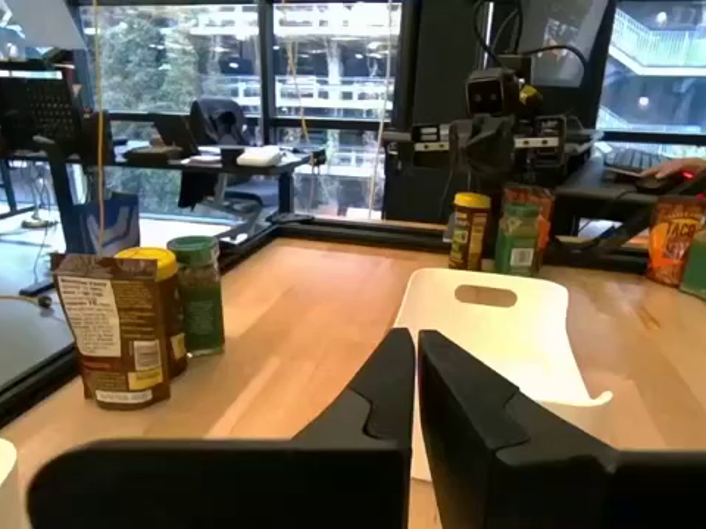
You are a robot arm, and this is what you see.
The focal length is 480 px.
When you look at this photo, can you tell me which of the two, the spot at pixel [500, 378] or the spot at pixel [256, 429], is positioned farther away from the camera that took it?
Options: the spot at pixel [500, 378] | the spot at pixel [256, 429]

the spot at pixel [256, 429]

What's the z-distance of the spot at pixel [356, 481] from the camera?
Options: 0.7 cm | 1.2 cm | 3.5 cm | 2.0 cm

3.5 cm

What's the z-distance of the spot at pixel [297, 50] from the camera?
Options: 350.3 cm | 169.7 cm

350.3 cm

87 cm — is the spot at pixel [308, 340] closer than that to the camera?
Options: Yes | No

Yes

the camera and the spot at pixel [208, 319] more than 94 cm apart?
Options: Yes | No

No

